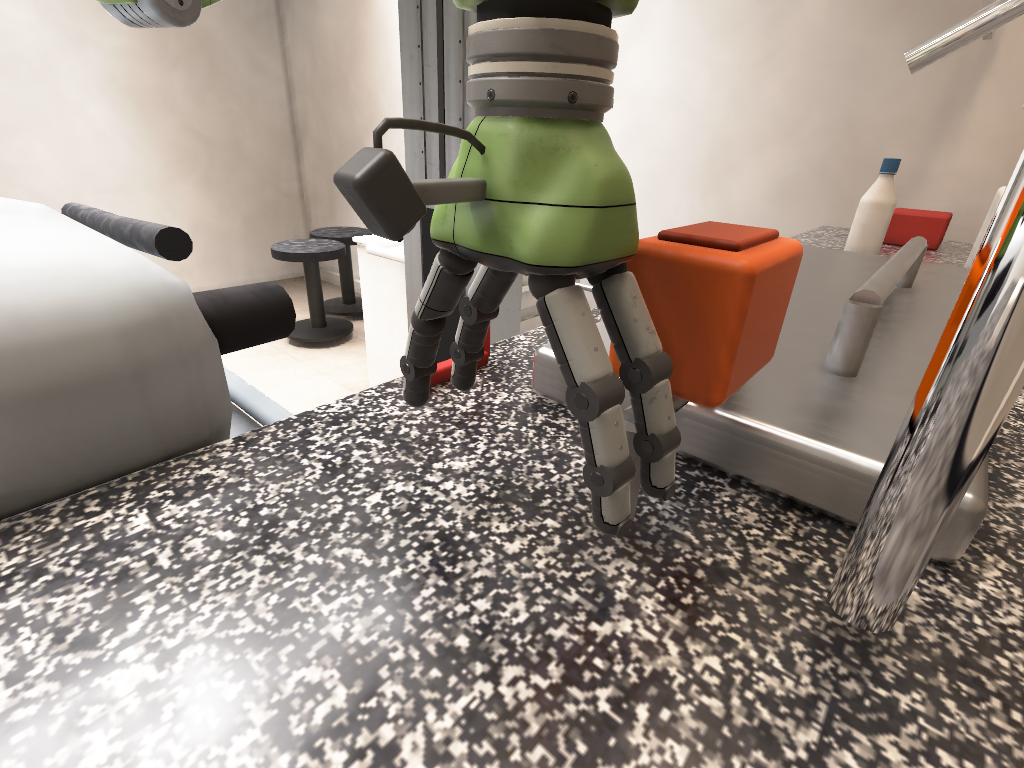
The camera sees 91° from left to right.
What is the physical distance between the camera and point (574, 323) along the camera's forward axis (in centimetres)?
19.4

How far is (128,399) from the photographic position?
13.02 inches

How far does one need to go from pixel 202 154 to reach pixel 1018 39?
167.84 inches

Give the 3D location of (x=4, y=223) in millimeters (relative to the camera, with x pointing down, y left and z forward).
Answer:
(-125, 397, 390)

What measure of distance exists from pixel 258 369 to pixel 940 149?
296.1 centimetres

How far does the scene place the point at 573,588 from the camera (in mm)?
267

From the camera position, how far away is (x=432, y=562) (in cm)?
27.9

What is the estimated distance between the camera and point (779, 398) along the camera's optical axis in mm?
373

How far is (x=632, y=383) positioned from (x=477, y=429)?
0.208 meters

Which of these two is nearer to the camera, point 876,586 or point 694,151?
point 876,586

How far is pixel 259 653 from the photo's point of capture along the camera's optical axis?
8.91 inches

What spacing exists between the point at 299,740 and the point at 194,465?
225 mm

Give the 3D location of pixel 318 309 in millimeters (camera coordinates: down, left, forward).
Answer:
(-443, 1152, 2971)

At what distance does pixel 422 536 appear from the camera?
11.71 inches

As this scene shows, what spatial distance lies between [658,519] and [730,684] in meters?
0.108

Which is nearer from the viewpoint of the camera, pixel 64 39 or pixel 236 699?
pixel 236 699

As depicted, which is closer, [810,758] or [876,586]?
[810,758]

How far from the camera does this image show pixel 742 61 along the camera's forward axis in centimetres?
186.1

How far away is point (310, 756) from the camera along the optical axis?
190 mm

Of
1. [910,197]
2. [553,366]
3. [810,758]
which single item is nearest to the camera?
[810,758]

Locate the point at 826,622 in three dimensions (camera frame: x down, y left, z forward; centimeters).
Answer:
(12.2, -16.0, 25.4)

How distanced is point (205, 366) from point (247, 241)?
417.8 centimetres

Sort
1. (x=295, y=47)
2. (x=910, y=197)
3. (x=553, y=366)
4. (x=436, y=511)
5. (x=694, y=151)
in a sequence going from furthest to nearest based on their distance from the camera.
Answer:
(x=295, y=47) > (x=694, y=151) > (x=910, y=197) > (x=553, y=366) > (x=436, y=511)
